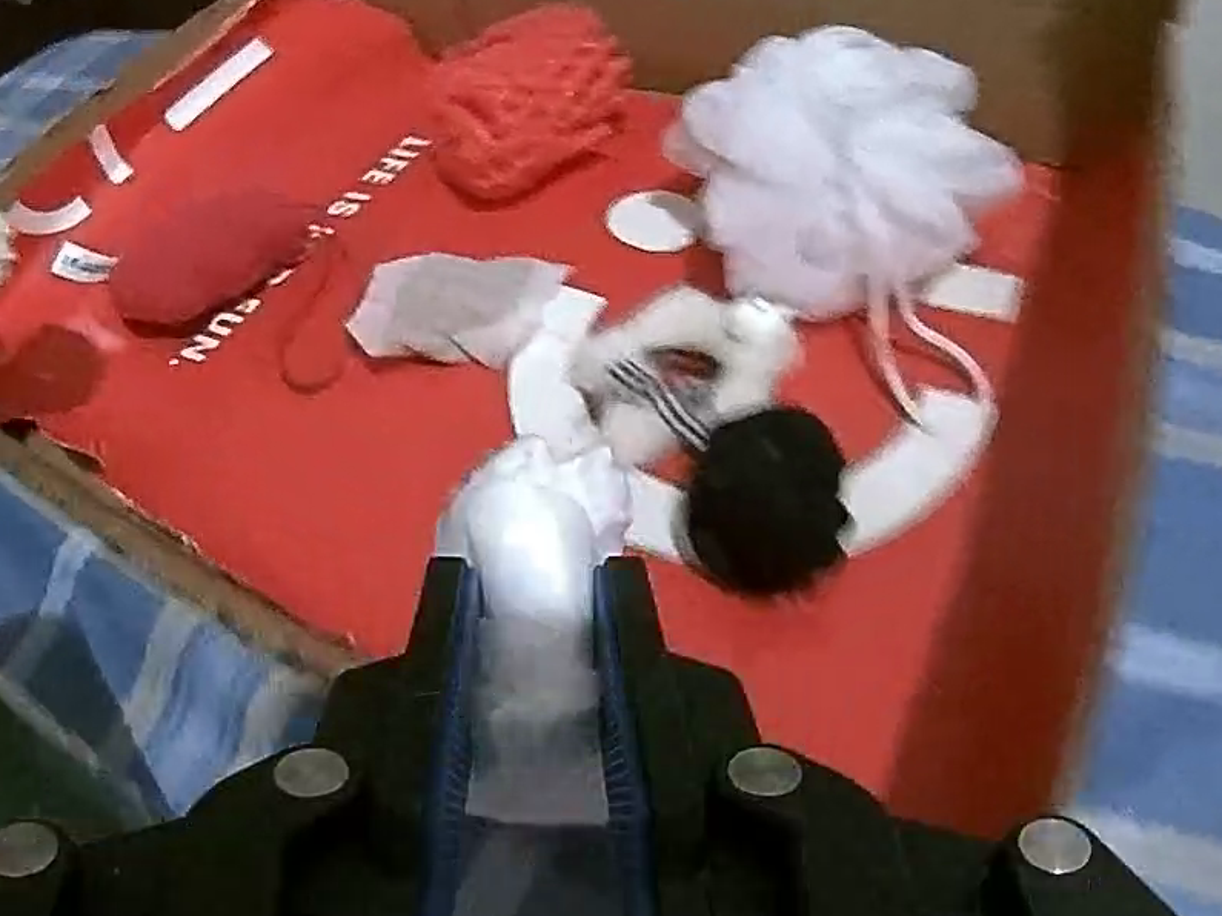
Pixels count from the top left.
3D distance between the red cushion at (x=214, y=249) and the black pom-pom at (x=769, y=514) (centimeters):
21.0
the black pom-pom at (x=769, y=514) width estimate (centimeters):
3.4
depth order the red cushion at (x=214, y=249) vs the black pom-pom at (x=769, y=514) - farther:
red cushion
